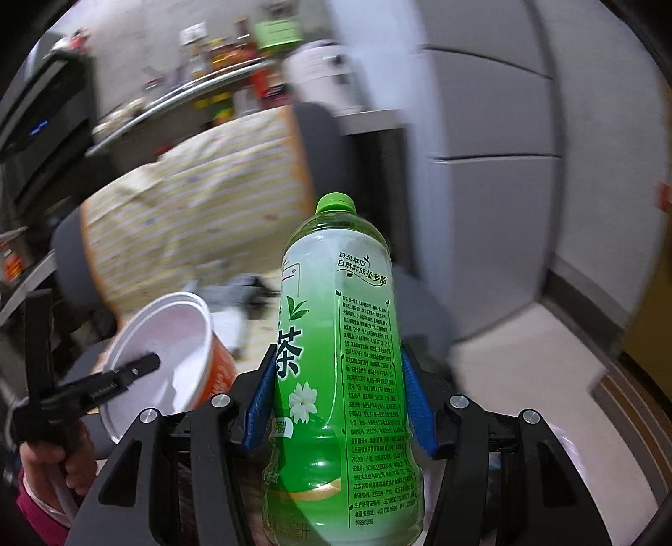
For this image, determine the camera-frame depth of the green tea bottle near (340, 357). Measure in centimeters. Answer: That's 9 centimeters.
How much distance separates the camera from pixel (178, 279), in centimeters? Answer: Close to 52 centimeters.
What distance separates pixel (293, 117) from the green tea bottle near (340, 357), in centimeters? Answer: I get 53 centimeters.
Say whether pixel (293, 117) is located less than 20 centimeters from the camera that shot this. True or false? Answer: False.
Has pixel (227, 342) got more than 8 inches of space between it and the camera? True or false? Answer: True.
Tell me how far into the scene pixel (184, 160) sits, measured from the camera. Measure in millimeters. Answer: Maybe 429 millimeters.
